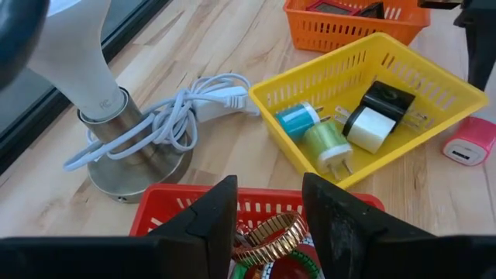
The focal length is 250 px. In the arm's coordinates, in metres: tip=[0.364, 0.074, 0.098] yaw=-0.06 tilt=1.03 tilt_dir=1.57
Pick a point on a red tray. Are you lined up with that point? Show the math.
Red tray: at (256, 208)
Going straight down, the gripper lands at: (276, 232)
Offset right in the image ≈ -0.013 m
Offset up in the image ≈ 0.018 m
Image right, in the arm's axes = (cos(yaw), sin(yaw)) = (cos(-0.06), sin(-0.06)) = (0.998, -0.060)
Image up, in the arm's axes = (-sin(yaw), cos(yaw)) = (0.060, 0.998)
Move = offset right * image right + offset up * image up = -0.013 * (0.998, -0.060) + 0.018 * (0.060, 0.998) = (-0.012, 0.019) m
New position = tip + move = (0.364, 0.074) + (-0.012, 0.019) = (0.352, 0.093) m
Length of the move = sqrt((-0.012)^2 + 0.019^2) = 0.022 m
Lined up (within 0.02 m)? 0.022 >= 0.02, so no
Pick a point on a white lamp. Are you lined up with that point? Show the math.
White lamp: at (92, 85)
Going straight down, the gripper lands at: (276, 232)
Offset right in the image ≈ -0.113 m
Offset up in the image ≈ 0.078 m
Image right, in the arm's axes = (cos(yaw), sin(yaw)) = (cos(-0.06), sin(-0.06)) = (0.998, -0.060)
Image up, in the arm's axes = (-sin(yaw), cos(yaw)) = (0.060, 0.998)
Move = offset right * image right + offset up * image up = -0.113 * (0.998, -0.060) + 0.078 * (0.060, 0.998) = (-0.108, 0.085) m
New position = tip + move = (0.364, 0.074) + (-0.108, 0.085) = (0.256, 0.159) m
Length of the move = sqrt((-0.108)^2 + 0.085^2) = 0.137 m
Lined up (within 0.02 m)? 0.137 >= 0.02, so no
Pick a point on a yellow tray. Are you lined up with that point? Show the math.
Yellow tray: at (434, 70)
Going straight down, the gripper lands at: (276, 232)
Offset right in the image ≈ 0.144 m
Offset up in the image ≈ 0.127 m
Image right, in the arm's axes = (cos(yaw), sin(yaw)) = (cos(-0.06), sin(-0.06)) = (0.998, -0.060)
Image up, in the arm's axes = (-sin(yaw), cos(yaw)) = (0.060, 0.998)
Move = offset right * image right + offset up * image up = 0.144 * (0.998, -0.060) + 0.127 * (0.060, 0.998) = (0.151, 0.118) m
New position = tip + move = (0.364, 0.074) + (0.151, 0.118) = (0.515, 0.192) m
Length of the move = sqrt(0.151^2 + 0.118^2) = 0.192 m
Lined up (within 0.02 m)? 0.192 >= 0.02, so no
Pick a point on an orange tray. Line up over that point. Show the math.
Orange tray: at (340, 28)
Going straight down, the gripper lands at: (276, 232)
Offset right in the image ≈ 0.089 m
Offset up in the image ≈ 0.225 m
Image right, in the arm's axes = (cos(yaw), sin(yaw)) = (cos(-0.06), sin(-0.06)) = (0.998, -0.060)
Image up, in the arm's axes = (-sin(yaw), cos(yaw)) = (0.060, 0.998)
Move = offset right * image right + offset up * image up = 0.089 * (0.998, -0.060) + 0.225 * (0.060, 0.998) = (0.102, 0.219) m
New position = tip + move = (0.364, 0.074) + (0.102, 0.219) = (0.466, 0.293) m
Length of the move = sqrt(0.102^2 + 0.219^2) = 0.242 m
Lined up already (within 0.02 m)? 0.242 >= 0.02, so no
